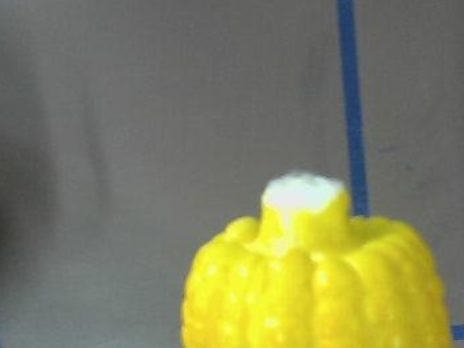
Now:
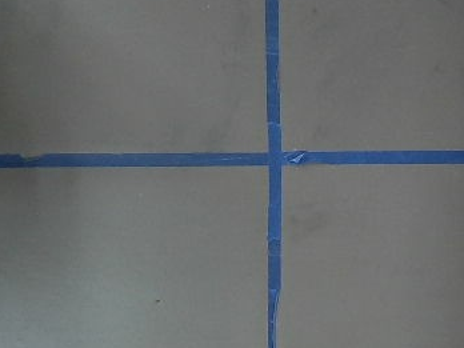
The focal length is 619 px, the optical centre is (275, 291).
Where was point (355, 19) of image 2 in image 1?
[459, 173]
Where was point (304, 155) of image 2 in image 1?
hidden
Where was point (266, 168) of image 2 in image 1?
out of view
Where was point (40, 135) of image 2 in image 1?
[100, 340]
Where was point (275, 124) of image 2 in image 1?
hidden
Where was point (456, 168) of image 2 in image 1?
out of view
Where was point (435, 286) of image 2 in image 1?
out of view
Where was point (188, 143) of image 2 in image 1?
hidden
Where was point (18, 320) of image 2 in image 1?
out of view
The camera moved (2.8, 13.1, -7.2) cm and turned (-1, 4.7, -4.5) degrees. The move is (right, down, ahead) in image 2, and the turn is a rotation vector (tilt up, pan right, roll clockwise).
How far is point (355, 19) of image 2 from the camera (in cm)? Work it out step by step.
Same point in image 1: (459, 173)
Lens distortion: small
Corrected for the turn = (459, 173) rotated by (1, -4.7, 4.5) degrees = (414, 177)
Shift in y = 177 - 19 = 158 px
Pixels from centre = 177 - 291 = -114 px
Depth = (focal length * move down - pixels from centre * move ahead) / shift = (619 * 13.1 - (-114) * (-7.2)) / 158 = (8108.9 - 820.8) / 158 = 7288.1 / 158 = 46.1 cm
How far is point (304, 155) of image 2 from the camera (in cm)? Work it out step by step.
Same point in image 1: hidden, so can't triangulate
Estimated depth: about 47.6 cm
